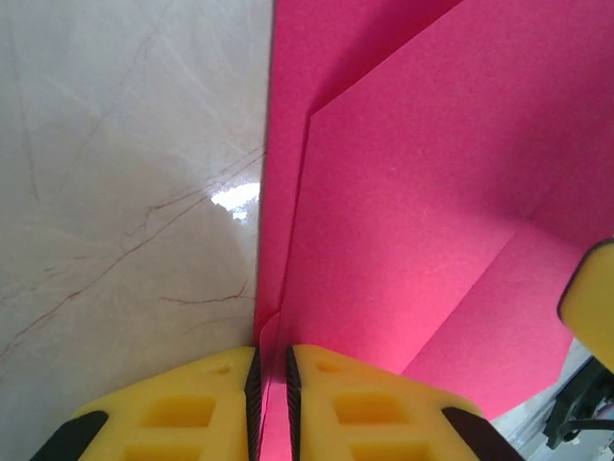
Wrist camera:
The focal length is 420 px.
Question: Homework: in the wrist camera image, how far above or below the gripper axis is the paper at (453, 194) in meters? Round it. Count up as positive.
Answer: 0.03

Question: Is the paper at (453, 194) located on the left relative to the gripper in this image? Answer yes or no.
Answer: No

Question: how far is the paper at (453, 194) in front of gripper along the direction its pointing
Answer in meters. Round it.
Answer: 0.02

